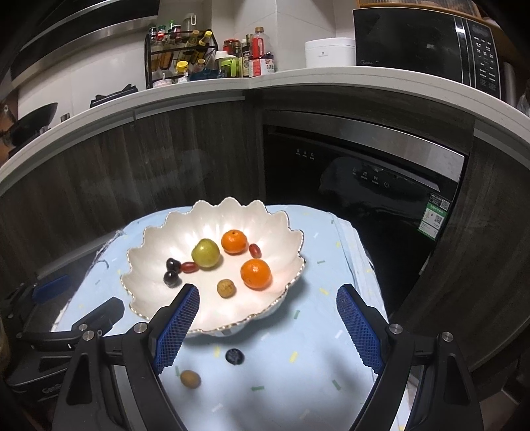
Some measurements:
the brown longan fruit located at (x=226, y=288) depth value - 11 in
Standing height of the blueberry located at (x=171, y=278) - 1 in
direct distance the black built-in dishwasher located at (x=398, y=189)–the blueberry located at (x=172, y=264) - 17 in
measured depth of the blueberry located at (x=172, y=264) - 13 in
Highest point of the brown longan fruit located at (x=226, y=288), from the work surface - 1 in
